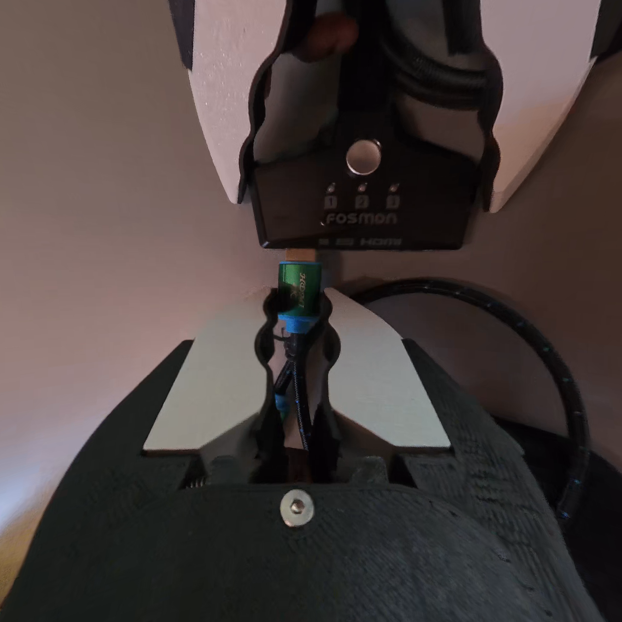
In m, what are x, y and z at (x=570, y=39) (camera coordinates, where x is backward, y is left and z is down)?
(-0.082, -0.071, -0.074)

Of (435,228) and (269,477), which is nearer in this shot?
(435,228)

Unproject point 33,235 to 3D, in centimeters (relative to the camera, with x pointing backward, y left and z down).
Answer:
(-16.5, 16.9, -4.5)

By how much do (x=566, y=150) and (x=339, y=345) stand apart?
14.1 centimetres

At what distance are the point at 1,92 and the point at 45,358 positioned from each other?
0.160 meters

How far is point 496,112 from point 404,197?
1.49 inches

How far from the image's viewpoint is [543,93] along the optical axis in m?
0.092

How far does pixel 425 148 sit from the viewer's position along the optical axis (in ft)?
0.403

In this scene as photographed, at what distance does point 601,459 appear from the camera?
5.24 inches

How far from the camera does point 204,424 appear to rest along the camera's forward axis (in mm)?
67

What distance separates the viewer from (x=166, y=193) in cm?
15.5

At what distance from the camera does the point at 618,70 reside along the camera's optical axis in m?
0.131

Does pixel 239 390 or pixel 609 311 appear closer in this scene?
pixel 239 390

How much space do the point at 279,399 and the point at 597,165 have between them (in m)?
0.183

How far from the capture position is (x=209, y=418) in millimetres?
68

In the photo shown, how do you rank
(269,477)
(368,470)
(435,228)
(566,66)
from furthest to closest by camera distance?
(269,477), (435,228), (566,66), (368,470)

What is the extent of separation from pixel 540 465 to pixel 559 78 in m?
0.143

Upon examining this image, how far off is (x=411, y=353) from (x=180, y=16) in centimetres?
12.6

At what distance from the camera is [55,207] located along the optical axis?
0.162 metres

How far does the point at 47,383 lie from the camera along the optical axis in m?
0.170

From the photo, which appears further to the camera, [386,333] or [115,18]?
[115,18]

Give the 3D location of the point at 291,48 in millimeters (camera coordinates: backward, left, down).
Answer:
(-115, 8, -105)

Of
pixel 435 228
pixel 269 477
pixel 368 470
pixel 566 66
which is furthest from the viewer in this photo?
pixel 269 477
